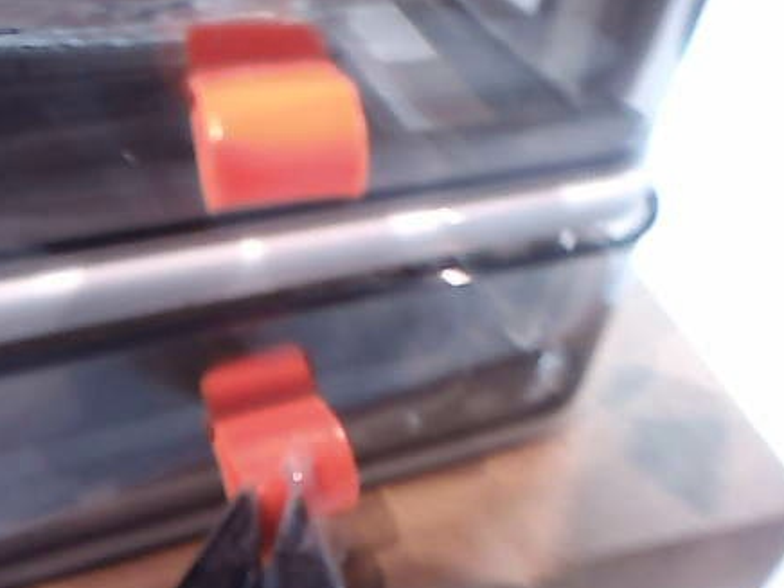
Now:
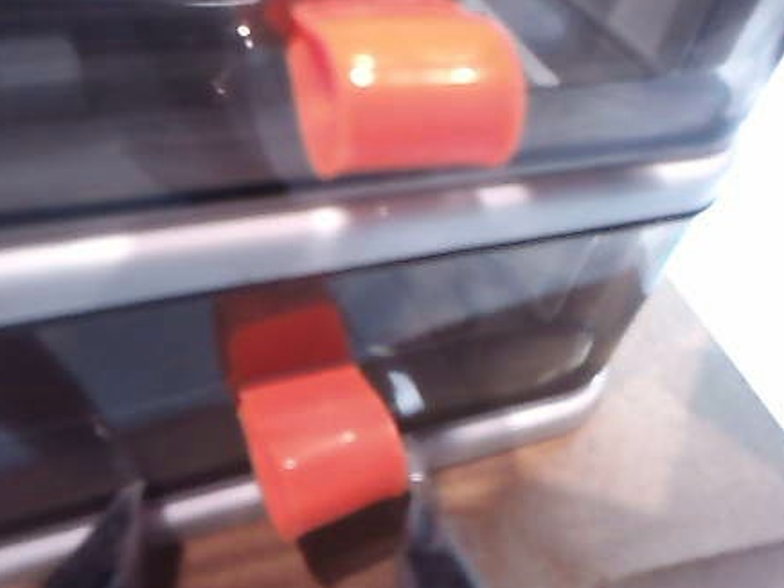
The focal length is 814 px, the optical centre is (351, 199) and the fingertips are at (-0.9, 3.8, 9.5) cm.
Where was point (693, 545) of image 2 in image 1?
[656, 532]
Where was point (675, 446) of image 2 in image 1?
[647, 449]
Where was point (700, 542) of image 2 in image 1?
[663, 530]
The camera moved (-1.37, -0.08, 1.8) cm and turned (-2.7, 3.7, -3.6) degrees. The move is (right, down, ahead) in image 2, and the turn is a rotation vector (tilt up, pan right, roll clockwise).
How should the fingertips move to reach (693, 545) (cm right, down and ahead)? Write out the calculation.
Match in image 1: (656, 532)
Lens distortion: small
Corrected for the turn = (656, 532) rotated by (2.7, -3.7, 3.6) degrees = (573, 498)
Disparity in x = 573 − 693 = -120 px
Pixels from centre = 573 − 351 = 222 px
Depth = (focal length × move right − pixels from centre × move ahead) ÷ disparity = (814 × (-1.37) − 222 × 1.8) ÷ (-120) = (-1115.18 − 399.6) ÷ (-120) = -1514.78 ÷ (-120) = 12.6 cm
Right of the camera = (x − centre x) × depth ÷ focal length = (693 − 351) × 12.6 ÷ 814 = 5.3 cm
Down from the camera = (y − centre y) × depth ÷ focal length = (545 − 199) × 12.6 ÷ 814 = 5.4 cm
Offset = (right, down, depth) − fingertips = (5.3, 5.4, 12.6) − (-0.9, 3.8, 9.5) = (6.2, 1.6, 3.1) cm
Between the fingers? no
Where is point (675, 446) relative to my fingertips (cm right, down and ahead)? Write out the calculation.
Match in image 1: (647, 449)
Lens distortion: small
Corrected for the turn = (647, 449) rotated by (2.7, -3.7, 3.6) degrees = (571, 419)
Disparity in x = 571 − 675 = -104 px
Pixels from centre = 571 − 351 = 220 px
Depth = (focal length × move right − pixels from centre × move ahead) ÷ disparity = (814 × (-1.37) − 220 × 1.8) ÷ (-104) = (-1115.18 − 396) ÷ (-104) = -1511.18 ÷ (-104) = 14.5 cm
Right of the camera = (x − centre x) × depth ÷ focal length = (675 − 351) × 14.5 ÷ 814 = 5.8 cm
Down from the camera = (y − centre y) × depth ÷ focal length = (446 − 199) × 14.5 ÷ 814 = 4.4 cm
Offset = (right, down, depth) − fingertips = (5.8, 4.4, 14.5) − (-0.9, 3.8, 9.5) = (6.7, 0.6, 5.0) cm
Between the fingers? no
